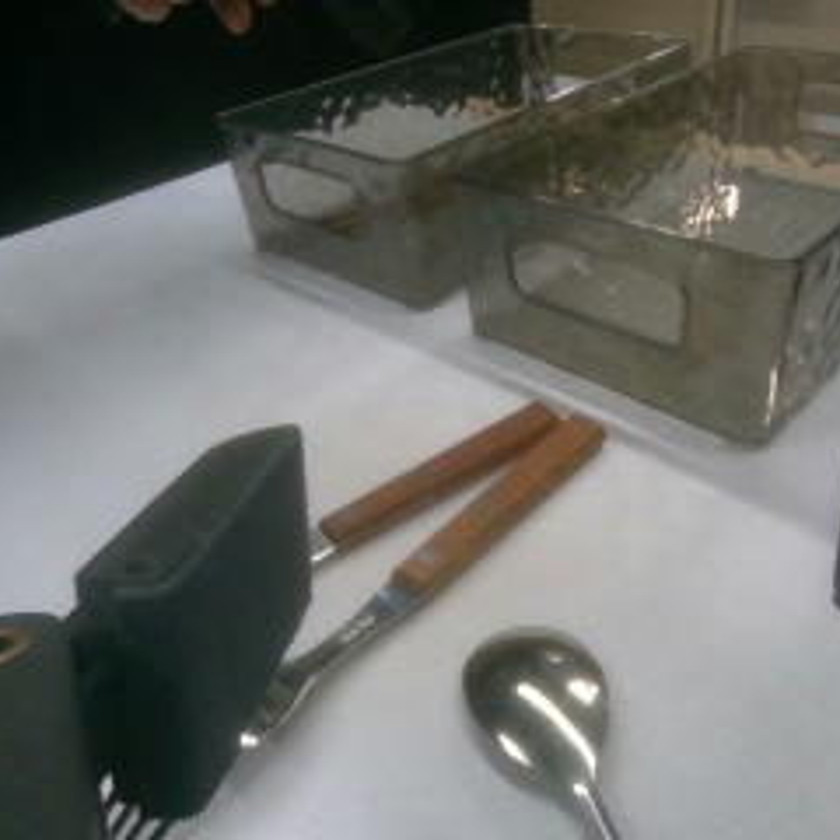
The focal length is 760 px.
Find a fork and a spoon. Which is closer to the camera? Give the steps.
Fork: pixel (537, 474), depth ≈ 26.5 cm
Spoon: pixel (533, 673), depth ≈ 20.7 cm
Comparison: 20.7 < 26.5
Closer to the camera: spoon
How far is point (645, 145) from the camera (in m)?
0.421
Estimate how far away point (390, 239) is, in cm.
36.5
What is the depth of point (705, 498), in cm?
26.4
